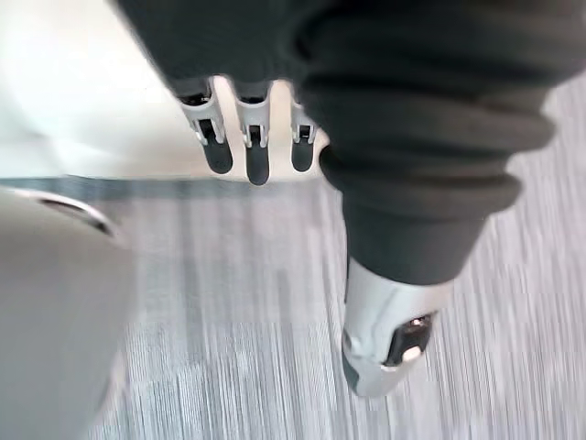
camera to the point at (412,56) distance pls
a) 2.7 inches b) 5.7 inches
a
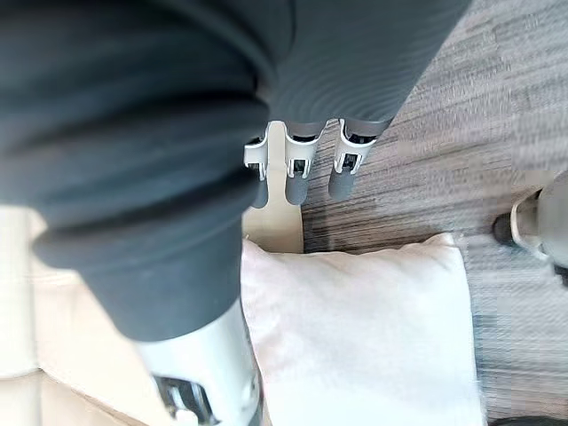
camera to the point at (332,63) distance pls
a) 2.6 inches b) 6.1 inches c) 4.0 inches d) 9.4 inches
a
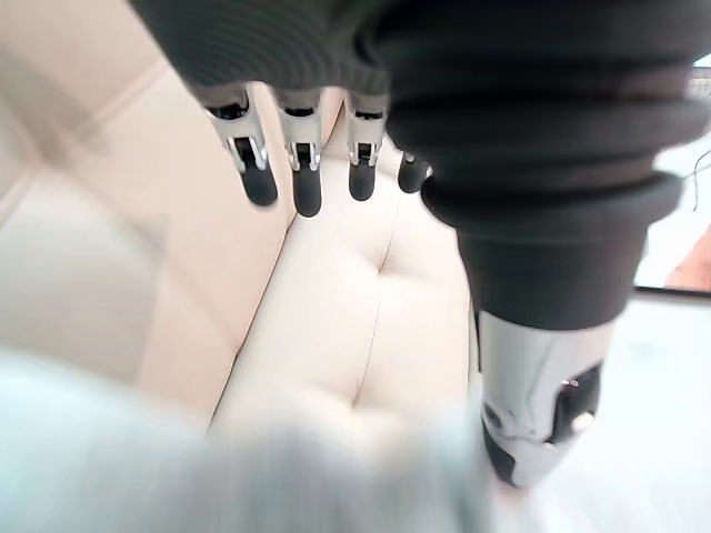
camera to the point at (369,337) distance pls
a) 9.9 inches b) 101.7 inches c) 46.8 inches d) 21.5 inches
d
